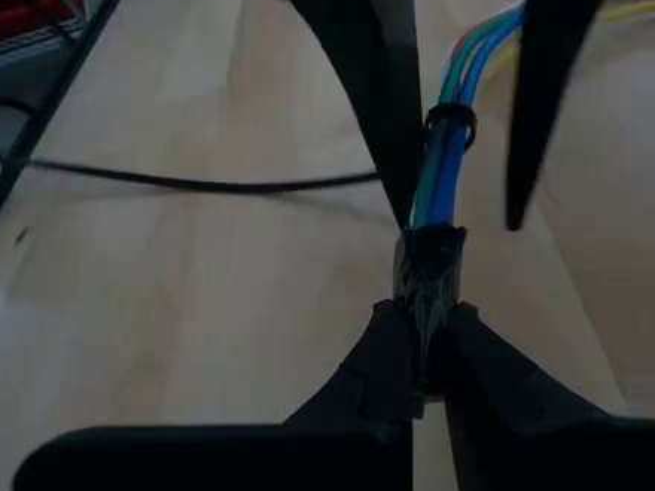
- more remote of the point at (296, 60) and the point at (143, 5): The point at (143, 5).
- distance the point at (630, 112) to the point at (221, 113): 199 mm.
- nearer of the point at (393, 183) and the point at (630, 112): The point at (393, 183).
